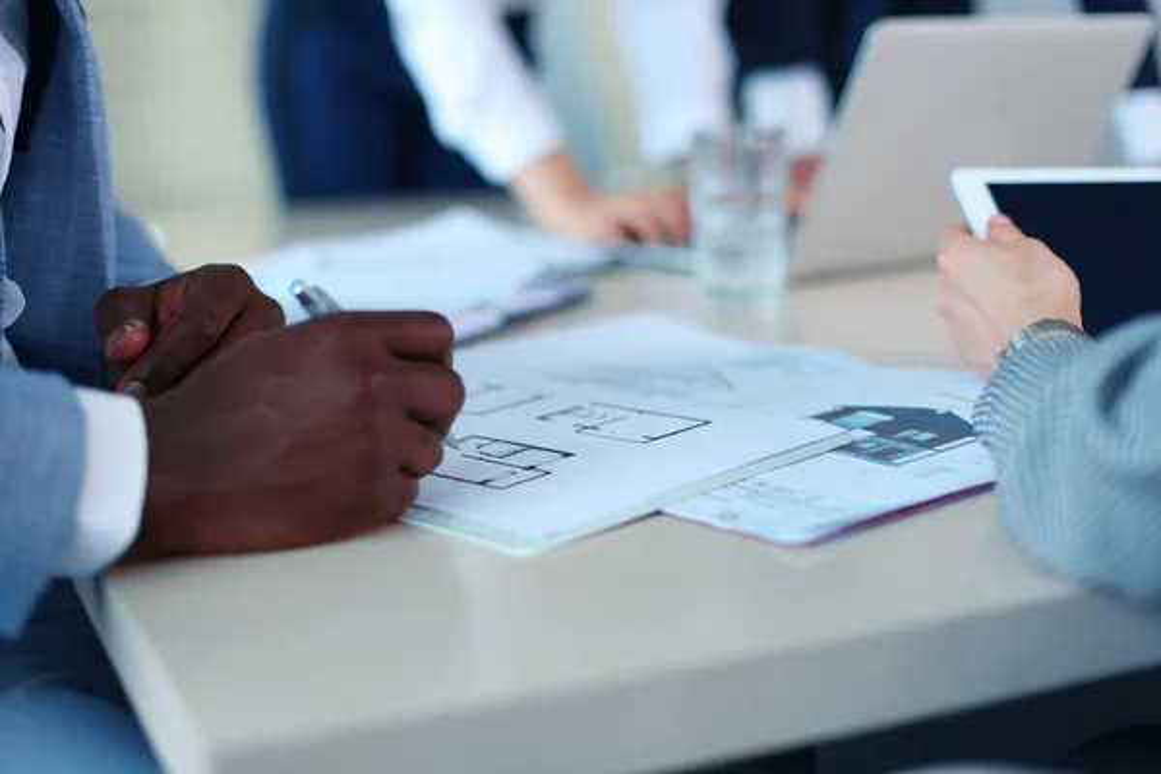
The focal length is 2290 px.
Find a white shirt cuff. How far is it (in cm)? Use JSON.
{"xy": [109, 482], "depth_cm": 96.2}
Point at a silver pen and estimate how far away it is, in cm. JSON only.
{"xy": [329, 306], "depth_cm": 114.8}
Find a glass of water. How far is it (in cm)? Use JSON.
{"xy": [740, 213], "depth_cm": 156.9}
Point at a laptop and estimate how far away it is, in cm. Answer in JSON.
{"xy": [958, 122], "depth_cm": 155.2}
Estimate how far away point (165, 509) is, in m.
0.973
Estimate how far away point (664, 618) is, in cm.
91.7
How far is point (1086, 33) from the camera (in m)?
1.557
